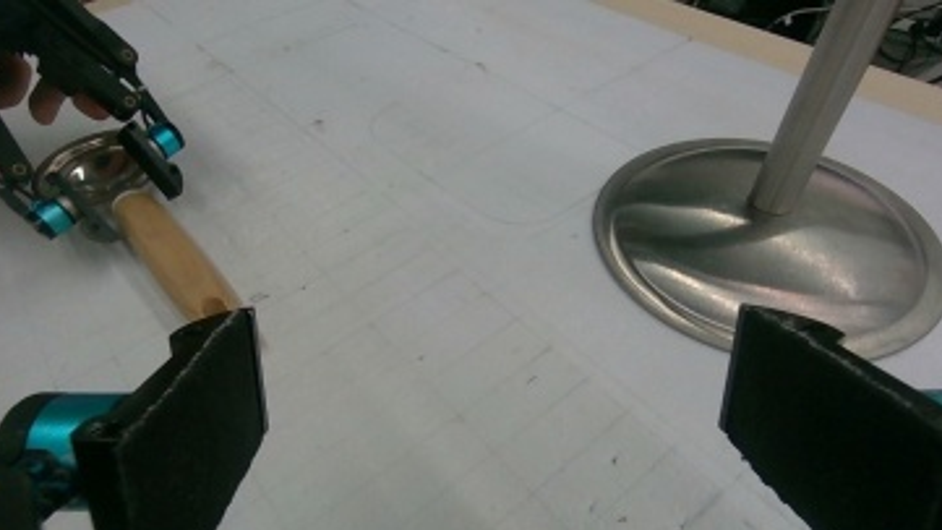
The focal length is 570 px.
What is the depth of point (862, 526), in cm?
7.1
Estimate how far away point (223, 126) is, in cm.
35.3
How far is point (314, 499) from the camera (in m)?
0.190
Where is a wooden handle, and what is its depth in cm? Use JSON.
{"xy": [189, 278], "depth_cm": 24.1}
